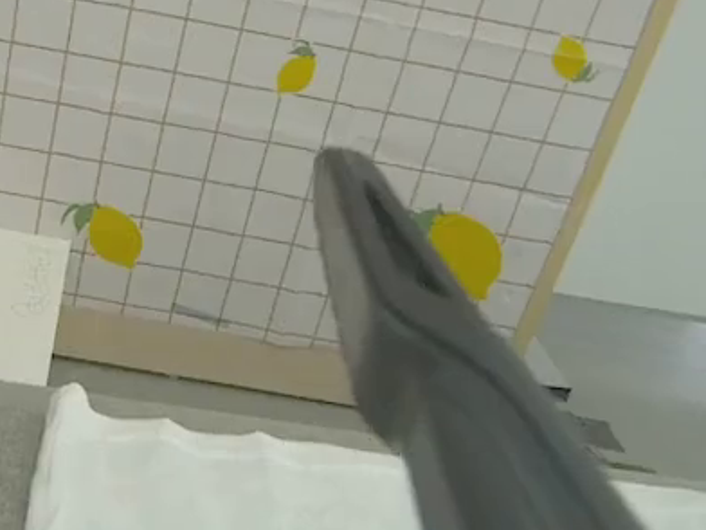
camera to the surface at x=132, y=112 distance pls
[cm] Leave out the unit.
78.7
camera to the surface at x=548, y=157 distance pls
[cm] Leave out the unit.
89.5
camera to the surface at x=274, y=150 distance pls
[cm] Leave out the unit.
83.7
camera to the surface at x=83, y=73 distance pls
[cm] Leave out the unit.
75.8
camera to the surface at x=215, y=229 distance pls
[cm] Leave out the unit.
86.9
